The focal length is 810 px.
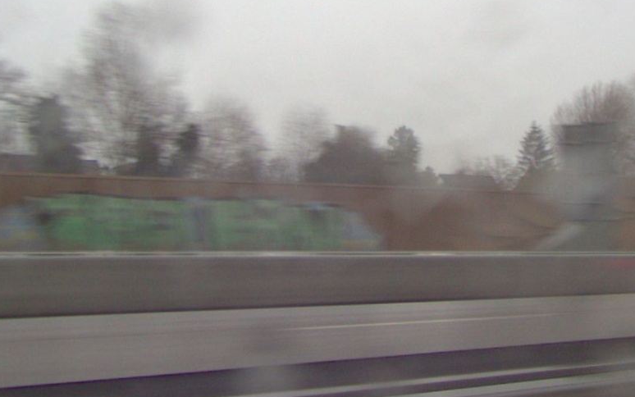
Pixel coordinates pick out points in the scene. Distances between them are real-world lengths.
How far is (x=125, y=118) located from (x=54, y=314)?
5984 centimetres

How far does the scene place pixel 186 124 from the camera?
194 feet

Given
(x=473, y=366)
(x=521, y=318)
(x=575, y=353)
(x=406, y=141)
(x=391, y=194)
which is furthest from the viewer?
(x=406, y=141)

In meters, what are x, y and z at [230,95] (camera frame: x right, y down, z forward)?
(-7.15, -8.01, 66.03)

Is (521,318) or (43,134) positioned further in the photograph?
(43,134)

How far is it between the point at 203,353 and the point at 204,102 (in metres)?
62.8

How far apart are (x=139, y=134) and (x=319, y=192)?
28.8 metres

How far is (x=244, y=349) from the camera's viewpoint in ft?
9.46

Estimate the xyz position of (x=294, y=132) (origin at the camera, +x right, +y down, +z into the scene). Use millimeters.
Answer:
(-1794, -4844, 61731)

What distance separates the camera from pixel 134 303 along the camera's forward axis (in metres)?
2.60

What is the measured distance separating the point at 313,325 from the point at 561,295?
1306 mm

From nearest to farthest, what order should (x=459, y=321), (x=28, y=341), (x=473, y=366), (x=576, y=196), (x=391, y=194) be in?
(x=28, y=341)
(x=459, y=321)
(x=473, y=366)
(x=576, y=196)
(x=391, y=194)

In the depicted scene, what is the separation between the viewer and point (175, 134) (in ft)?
194

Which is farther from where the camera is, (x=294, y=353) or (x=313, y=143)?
(x=313, y=143)

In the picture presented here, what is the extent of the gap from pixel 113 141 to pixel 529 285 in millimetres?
59102

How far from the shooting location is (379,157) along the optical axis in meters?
59.5

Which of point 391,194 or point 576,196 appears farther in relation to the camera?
point 391,194

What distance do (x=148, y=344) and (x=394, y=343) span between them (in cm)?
139

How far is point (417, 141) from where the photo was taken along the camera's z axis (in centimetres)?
7080

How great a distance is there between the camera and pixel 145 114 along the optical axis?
58235mm

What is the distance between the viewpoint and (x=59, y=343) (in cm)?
244

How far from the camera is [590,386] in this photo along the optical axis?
11.4 ft

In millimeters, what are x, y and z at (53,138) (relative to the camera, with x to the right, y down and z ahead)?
(-19143, -4188, 58641)
